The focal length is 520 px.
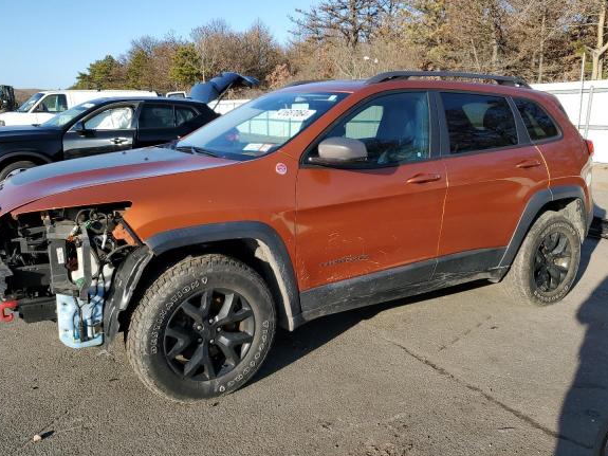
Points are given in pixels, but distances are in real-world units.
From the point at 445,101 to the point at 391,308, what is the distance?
1777 mm

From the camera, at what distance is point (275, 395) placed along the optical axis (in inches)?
125

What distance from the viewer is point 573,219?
484 cm

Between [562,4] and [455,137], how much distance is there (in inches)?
761

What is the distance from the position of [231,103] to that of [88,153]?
55.5 feet

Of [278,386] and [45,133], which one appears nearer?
[278,386]

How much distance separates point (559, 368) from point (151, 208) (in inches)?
114

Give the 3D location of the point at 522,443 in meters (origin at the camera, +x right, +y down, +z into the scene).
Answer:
(1.16, 1.14, 2.79)

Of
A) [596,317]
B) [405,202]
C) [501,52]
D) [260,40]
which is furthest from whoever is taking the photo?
[260,40]

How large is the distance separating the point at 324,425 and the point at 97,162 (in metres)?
2.18

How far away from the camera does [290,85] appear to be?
14.9 ft

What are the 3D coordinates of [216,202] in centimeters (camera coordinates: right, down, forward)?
(-49, -14, 293)

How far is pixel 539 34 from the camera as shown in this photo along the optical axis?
2117cm

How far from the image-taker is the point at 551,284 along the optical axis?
15.5ft

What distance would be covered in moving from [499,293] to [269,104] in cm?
278

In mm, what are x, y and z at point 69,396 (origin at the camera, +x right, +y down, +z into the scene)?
(-1409, 1009, 3114)

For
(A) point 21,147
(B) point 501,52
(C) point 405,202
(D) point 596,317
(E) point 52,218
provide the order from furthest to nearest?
(B) point 501,52, (A) point 21,147, (D) point 596,317, (C) point 405,202, (E) point 52,218

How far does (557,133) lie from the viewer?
468cm

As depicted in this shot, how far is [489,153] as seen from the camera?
13.4 feet

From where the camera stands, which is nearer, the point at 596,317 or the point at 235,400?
the point at 235,400

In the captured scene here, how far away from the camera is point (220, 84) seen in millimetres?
13726

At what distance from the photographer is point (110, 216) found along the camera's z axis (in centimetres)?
282

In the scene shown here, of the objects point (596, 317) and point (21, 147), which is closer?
point (596, 317)
